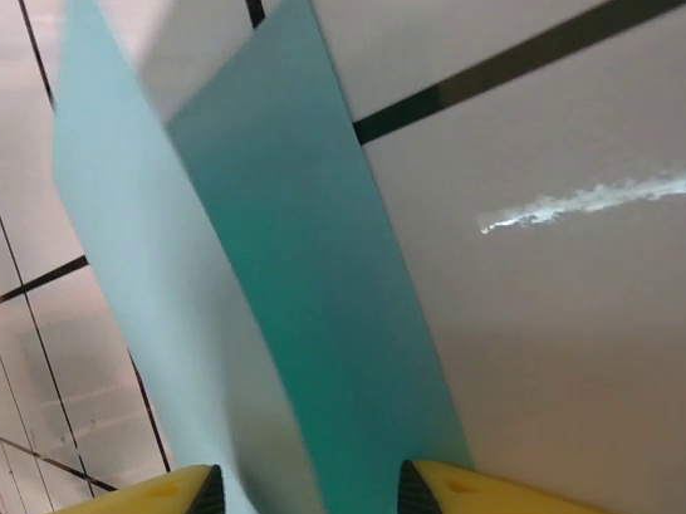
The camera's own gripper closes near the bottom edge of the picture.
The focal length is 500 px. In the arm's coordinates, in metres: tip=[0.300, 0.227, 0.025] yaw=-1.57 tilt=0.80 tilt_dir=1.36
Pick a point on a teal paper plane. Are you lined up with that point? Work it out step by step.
Teal paper plane: pixel (314, 313)
Spot straight below the gripper: (360, 456)
Gap right in the picture ≈ -0.011 m
Gap up in the picture ≈ 0.028 m
Picture right, in the arm's axes = (cos(yaw), sin(yaw)) = (cos(-1.57), sin(-1.57)) = (0.001, -1.000)
Picture up, in the arm's axes = (-sin(yaw), cos(yaw)) = (1.000, 0.001)
Move = gap right × picture right + gap up × picture up = -0.011 × (0.001, -1.000) + 0.028 × (1.000, 0.001) = (0.028, 0.011) m
Goal = tip + move = (0.300, 0.227) + (0.028, 0.011) = (0.328, 0.238) m
Distance to move = √(0.028² + 0.011²) = 0.030 m
Lined up (within 0.02 m)? 0.030 ≥ 0.02, so no
